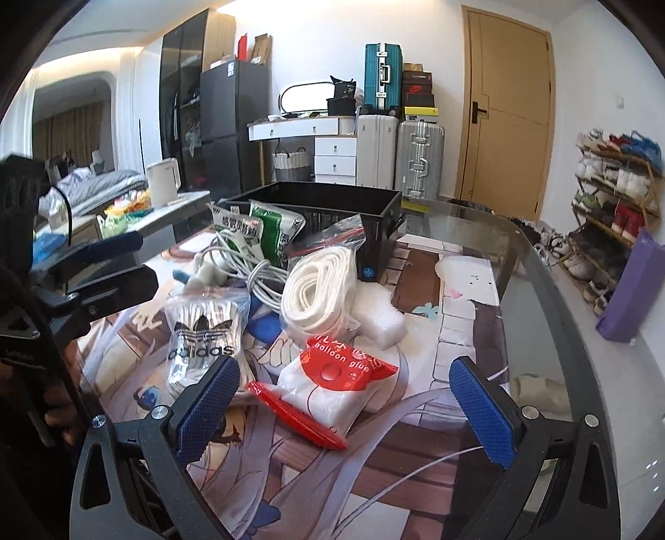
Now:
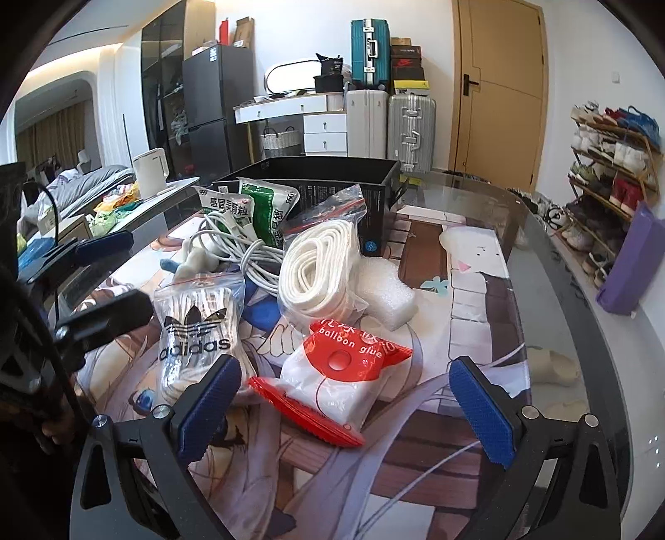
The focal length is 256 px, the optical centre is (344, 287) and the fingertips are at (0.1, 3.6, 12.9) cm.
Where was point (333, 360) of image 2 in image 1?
[325, 371]
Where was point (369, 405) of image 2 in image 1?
[356, 413]
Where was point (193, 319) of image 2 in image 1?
[201, 326]
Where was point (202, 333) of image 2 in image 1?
[209, 339]
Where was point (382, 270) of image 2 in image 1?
[376, 294]
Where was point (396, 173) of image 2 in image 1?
[397, 204]
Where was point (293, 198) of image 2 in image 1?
[299, 224]
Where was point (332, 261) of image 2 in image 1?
[331, 284]
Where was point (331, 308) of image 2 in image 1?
[327, 326]
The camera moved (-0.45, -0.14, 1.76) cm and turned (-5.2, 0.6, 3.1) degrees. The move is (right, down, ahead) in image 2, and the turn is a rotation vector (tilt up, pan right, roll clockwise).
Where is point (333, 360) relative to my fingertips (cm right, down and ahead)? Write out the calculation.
Match in image 1: (325, 371)
Lens distortion: too large to triangulate
Estimated depth ≈ 12.6 cm
Right of the camera = (x − centre x) × depth / focal length = (333 − 344) × 12.6 / 256 = -0.5 cm
Down from the camera = (y − centre y) × depth / focal length = (360 − 287) × 12.6 / 256 = 3.6 cm
Offset = (right, down, depth) − fingertips = (-0.5, 3.6, 12.6) − (0.1, 3.6, 12.9) = (-0.6, 0.0, -0.3) cm
If I closed now, would that point be between the fingertips? yes
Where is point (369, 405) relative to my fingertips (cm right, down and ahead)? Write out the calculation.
Match in image 1: (356, 413)
Lens distortion: too large to triangulate
Estimated depth ≈ 11.5 cm
Right of the camera ≈ 1.2 cm
Down from the camera ≈ 5.8 cm
Offset = (right, down, depth) − fingertips = (1.2, 5.8, 11.5) − (0.1, 3.6, 12.9) = (1.1, 2.2, -1.4) cm
If I closed now, would that point be between the fingertips? maybe
